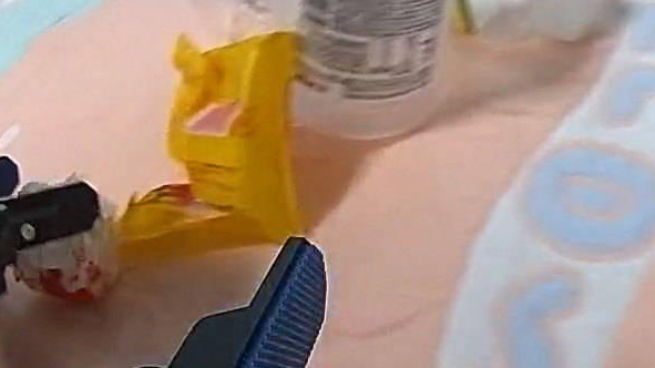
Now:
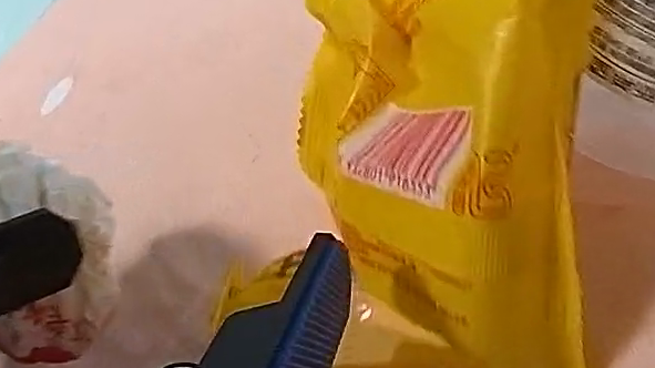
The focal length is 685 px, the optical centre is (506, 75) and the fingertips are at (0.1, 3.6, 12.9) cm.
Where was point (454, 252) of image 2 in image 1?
[231, 155]
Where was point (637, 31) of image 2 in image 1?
[312, 57]
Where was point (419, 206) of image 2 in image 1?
[216, 138]
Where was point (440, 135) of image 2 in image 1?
[228, 109]
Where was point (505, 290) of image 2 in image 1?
[253, 173]
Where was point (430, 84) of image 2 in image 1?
[228, 91]
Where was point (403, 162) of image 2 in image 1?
[213, 122]
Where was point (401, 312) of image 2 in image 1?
[213, 205]
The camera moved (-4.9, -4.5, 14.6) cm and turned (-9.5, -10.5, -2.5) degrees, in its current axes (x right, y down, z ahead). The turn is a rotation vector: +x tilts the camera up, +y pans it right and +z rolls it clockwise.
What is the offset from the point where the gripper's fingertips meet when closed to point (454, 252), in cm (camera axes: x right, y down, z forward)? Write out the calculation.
Same point in image 1: (231, 155)
Lens distortion: large, but it mostly cancels out here
Corrected for the turn = (231, 155) rotated by (9.5, 10.5, 2.5) degrees = (369, 31)
Disparity in y = 31 - 252 = -221 px
Pixels from centre = 31 - 75 = -44 px
Depth = (focal length * move down - pixels from centre * move ahead) / disparity = (685 * (-4.5) - (-44) * 14.6) / (-221) = (-3082.5 - (-642.4)) / (-221) = -2440.1 / (-221) = 11.0 cm
Right of the camera = (x - centre x) * depth / focal length = (454 - 506) * 11.0 / 685 = -0.8 cm
Down from the camera = (y - centre y) * depth / focal length = (252 - 75) * 11.0 / 685 = 2.8 cm
From the fingertips = (right, down, depth) - fingertips = (-0.8, 2.8, 11.0) - (0.1, 3.6, 12.9) = (-0.9, -0.8, -1.9) cm
If I closed now, would that point be between the fingertips? maybe
